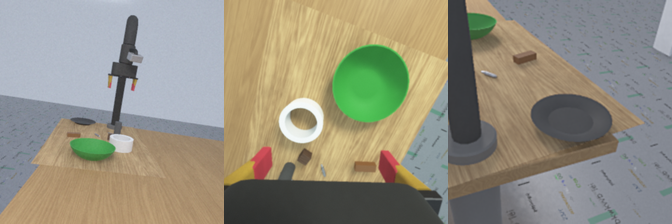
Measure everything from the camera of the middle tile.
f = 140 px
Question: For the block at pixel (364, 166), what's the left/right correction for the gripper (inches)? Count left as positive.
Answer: -4.1

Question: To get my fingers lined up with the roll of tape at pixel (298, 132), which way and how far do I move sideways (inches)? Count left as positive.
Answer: 3.0

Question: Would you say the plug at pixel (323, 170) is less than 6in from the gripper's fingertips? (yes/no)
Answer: no

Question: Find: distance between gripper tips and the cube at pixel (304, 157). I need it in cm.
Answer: 28.4

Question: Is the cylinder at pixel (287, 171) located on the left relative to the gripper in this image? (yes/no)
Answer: yes

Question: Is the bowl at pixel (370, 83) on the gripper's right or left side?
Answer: right

